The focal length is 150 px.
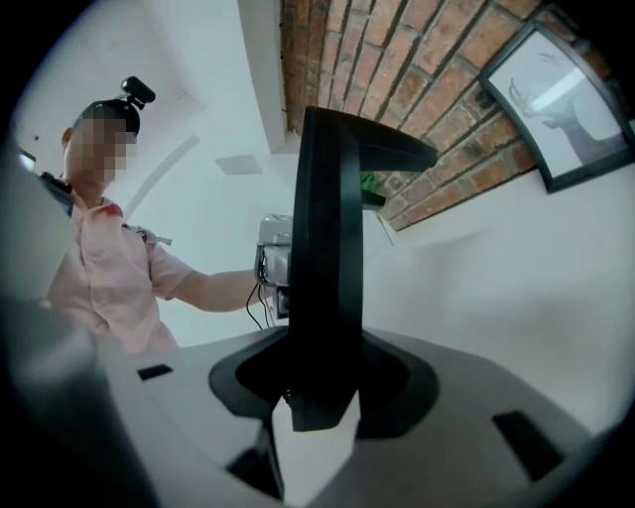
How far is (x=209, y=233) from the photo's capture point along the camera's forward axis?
2.260ft

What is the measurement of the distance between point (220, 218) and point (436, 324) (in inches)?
36.92

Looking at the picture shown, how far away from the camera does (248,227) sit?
70.5 cm

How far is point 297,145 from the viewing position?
0.622 metres

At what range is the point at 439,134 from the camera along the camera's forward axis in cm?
21.8

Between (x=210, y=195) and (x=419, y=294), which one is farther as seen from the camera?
(x=210, y=195)

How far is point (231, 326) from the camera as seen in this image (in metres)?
0.610

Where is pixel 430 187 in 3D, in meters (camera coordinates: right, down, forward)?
(0.289, -0.169, 0.332)

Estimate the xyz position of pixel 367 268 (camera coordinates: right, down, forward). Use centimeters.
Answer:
(17.8, 7.1, 56.6)

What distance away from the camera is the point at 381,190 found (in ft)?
1.619

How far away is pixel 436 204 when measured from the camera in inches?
13.85

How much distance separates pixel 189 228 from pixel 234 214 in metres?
0.308

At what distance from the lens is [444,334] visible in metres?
0.177

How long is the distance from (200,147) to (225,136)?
0.322 m

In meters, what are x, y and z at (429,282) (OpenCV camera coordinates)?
(0.230, 0.069, 0.279)

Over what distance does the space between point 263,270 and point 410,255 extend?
15.78 inches

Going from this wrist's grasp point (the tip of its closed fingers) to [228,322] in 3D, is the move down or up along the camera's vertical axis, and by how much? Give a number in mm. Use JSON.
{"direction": "down", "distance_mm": 298}

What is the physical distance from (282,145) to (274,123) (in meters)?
0.135

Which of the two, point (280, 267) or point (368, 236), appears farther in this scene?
point (368, 236)

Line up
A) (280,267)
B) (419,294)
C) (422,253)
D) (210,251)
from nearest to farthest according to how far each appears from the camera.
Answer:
(280,267)
(419,294)
(422,253)
(210,251)

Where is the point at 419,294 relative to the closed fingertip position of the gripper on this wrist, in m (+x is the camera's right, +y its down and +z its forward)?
(0.221, 0.044, 0.183)

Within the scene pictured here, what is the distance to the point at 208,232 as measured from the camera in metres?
0.689

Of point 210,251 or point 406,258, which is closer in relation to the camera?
point 406,258

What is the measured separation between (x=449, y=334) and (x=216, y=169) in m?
1.188

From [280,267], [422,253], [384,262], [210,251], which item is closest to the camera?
[280,267]

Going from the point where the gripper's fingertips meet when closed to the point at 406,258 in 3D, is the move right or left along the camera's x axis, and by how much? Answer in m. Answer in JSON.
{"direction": "right", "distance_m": 0.262}

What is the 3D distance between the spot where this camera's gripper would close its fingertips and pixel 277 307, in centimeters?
9.5
